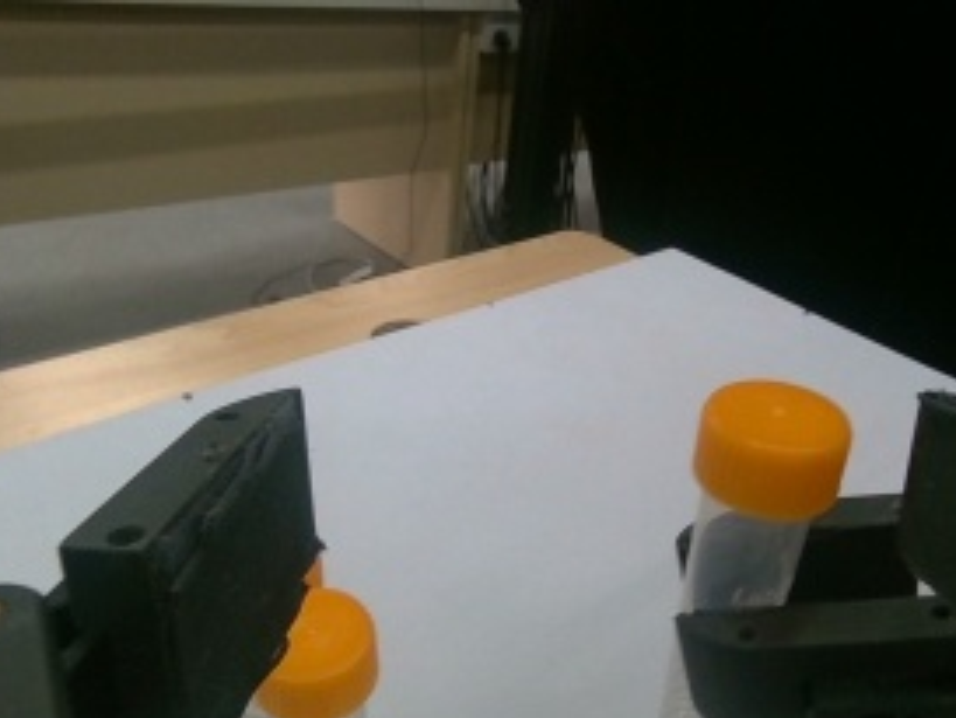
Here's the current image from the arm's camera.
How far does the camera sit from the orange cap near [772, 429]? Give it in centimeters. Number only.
10.7
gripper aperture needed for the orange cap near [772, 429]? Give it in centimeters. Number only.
1.9
